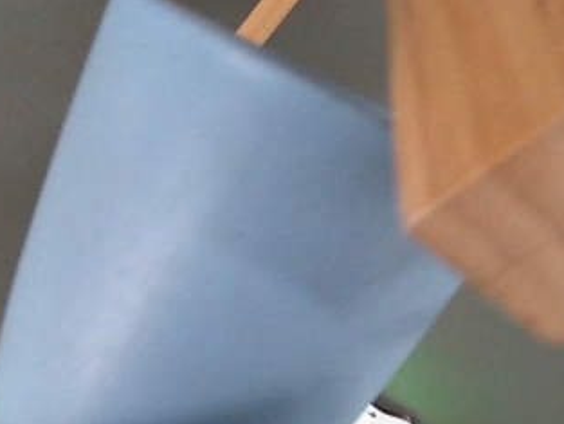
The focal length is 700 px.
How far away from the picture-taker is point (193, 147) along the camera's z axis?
9.4 cm

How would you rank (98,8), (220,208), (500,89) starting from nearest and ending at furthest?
(500,89) < (220,208) < (98,8)

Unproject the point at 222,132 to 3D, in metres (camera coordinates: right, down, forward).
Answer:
(-0.008, -0.010, 0.093)

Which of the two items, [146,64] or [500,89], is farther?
[146,64]

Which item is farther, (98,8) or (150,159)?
(98,8)

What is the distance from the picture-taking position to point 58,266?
107 mm

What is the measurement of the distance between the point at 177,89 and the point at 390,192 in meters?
0.032

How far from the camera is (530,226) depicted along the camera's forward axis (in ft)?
0.230

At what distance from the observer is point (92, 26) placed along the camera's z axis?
0.423 meters

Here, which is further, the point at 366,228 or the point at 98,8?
the point at 98,8

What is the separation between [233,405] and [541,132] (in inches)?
2.43

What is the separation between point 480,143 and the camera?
7.0cm

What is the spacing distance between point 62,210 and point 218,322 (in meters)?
0.032

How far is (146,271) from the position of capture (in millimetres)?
99

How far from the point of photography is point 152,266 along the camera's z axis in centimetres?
9.8

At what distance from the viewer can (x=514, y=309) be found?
0.077 metres

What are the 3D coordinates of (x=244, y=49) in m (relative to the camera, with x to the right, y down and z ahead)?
(-0.005, -0.021, 0.092)

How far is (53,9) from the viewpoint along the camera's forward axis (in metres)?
0.418

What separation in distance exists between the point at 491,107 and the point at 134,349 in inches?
2.36

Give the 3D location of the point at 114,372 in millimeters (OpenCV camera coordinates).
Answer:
(-26, 24, 103)

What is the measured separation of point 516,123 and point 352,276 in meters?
0.038

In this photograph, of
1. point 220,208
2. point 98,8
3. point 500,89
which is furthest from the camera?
point 98,8

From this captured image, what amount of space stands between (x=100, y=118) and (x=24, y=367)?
0.147 feet
